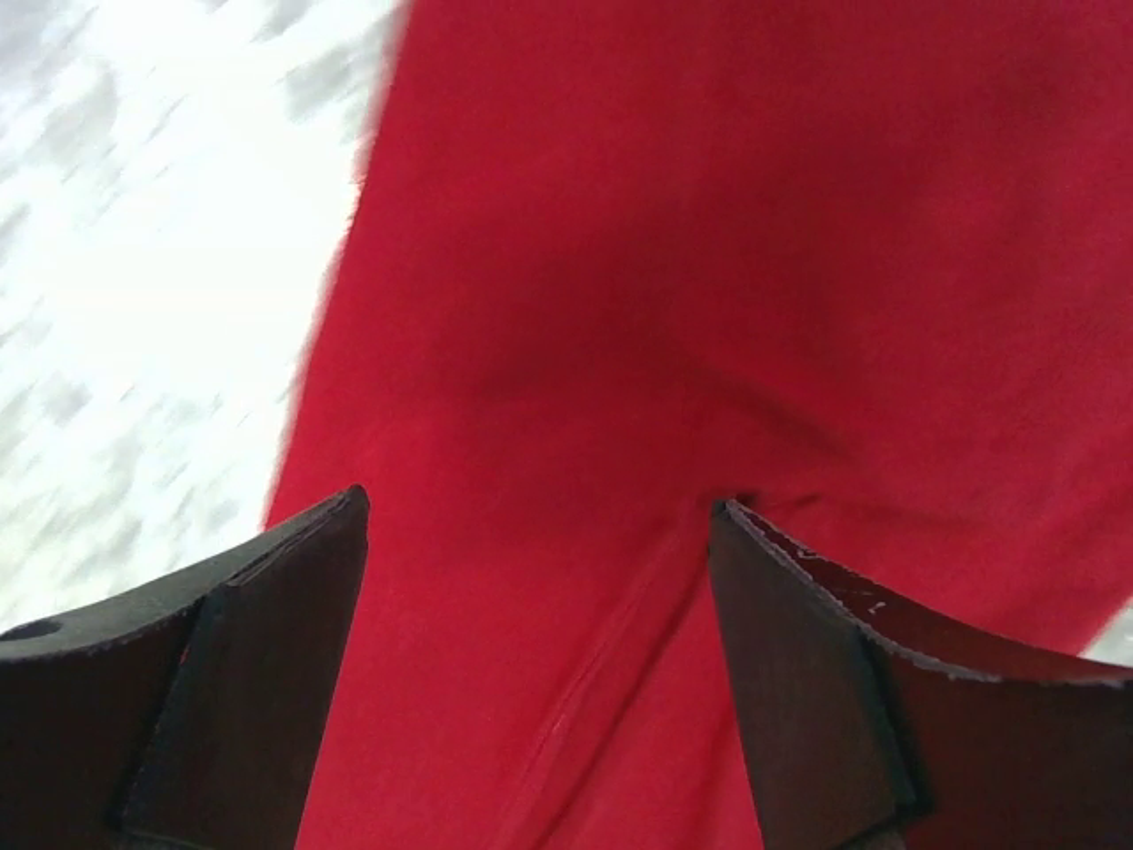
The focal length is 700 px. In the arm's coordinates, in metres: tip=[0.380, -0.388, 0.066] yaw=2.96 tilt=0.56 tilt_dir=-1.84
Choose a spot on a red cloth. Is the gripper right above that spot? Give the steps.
Red cloth: at (797, 255)
Spot straight below the gripper: (535, 446)
Gap right in the picture ≈ 0.064 m
Gap up in the picture ≈ 0.051 m
Picture right, in the arm's axes = (cos(yaw), sin(yaw)) = (cos(2.96), sin(2.96)) = (-0.984, 0.181)
Picture up, in the arm's axes = (-sin(yaw), cos(yaw)) = (-0.181, -0.984)
Move = gap right × picture right + gap up × picture up = 0.064 × (-0.984, 0.181) + 0.051 × (-0.181, -0.984) = (-0.072, -0.039) m
Target = tip + move = (0.380, -0.388) + (-0.072, -0.039) = (0.308, -0.427) m
Distance to move = √((-0.072)² + (-0.039)²) = 0.082 m
Lined up (within 0.02 m)? 0.082 ≥ 0.02, so no
